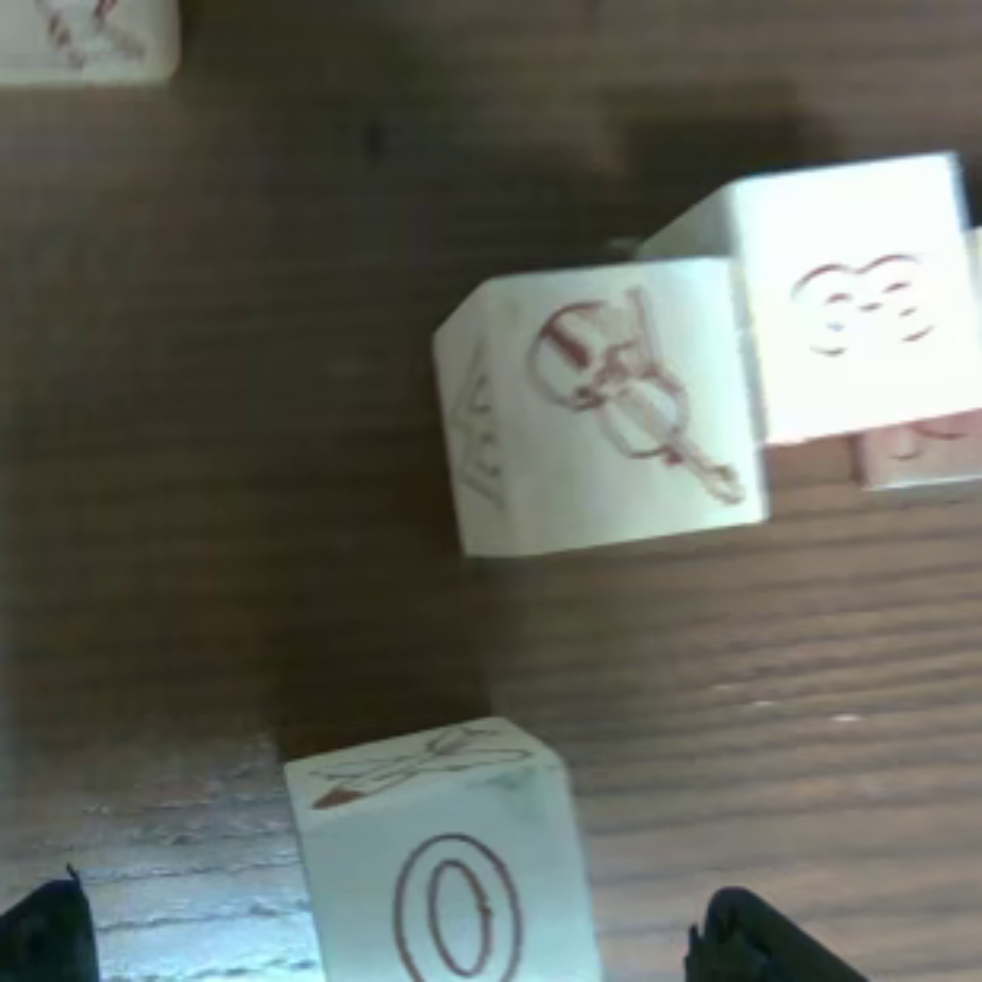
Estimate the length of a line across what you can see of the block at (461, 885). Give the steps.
Actual size ≈ 2.9 cm
Edges: (317, 917), (582, 859)
Size in the image = √((582 - 317)² + (917 - 859)²) = 271 px
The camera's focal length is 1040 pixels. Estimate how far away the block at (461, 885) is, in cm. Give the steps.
Depth = focal length · actual size / size in the image = 1040 · 2.9 / 271 = 11.1 cm
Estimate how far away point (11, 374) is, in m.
0.13
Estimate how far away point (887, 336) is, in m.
0.12
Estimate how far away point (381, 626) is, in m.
0.14
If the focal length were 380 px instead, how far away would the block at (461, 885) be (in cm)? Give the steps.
Depth = focal length · actual size / size in the image = 380 · 2.9 / 271 = 4.1 cm
